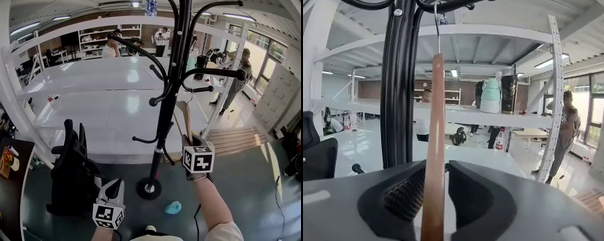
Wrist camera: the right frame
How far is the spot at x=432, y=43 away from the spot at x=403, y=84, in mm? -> About 630 mm, straight-line.
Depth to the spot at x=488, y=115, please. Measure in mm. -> The camera is 476 mm from the spot at x=488, y=115.
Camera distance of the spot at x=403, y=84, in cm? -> 14.5 cm from the camera.
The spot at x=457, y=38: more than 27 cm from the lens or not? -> Yes
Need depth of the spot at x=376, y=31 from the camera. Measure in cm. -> Roughly 164.3 cm.
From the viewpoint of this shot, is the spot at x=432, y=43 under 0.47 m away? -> No
